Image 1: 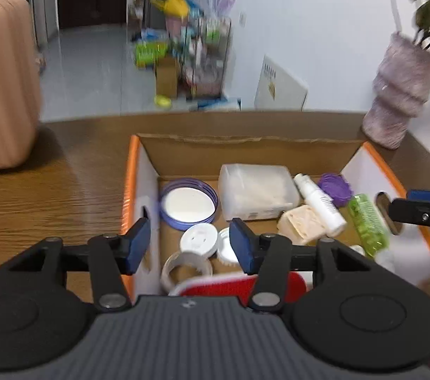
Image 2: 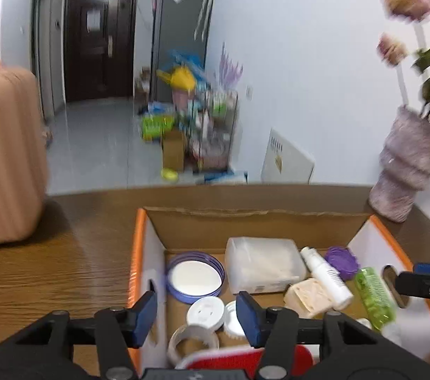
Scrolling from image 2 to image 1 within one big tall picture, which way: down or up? down
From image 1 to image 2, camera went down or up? up
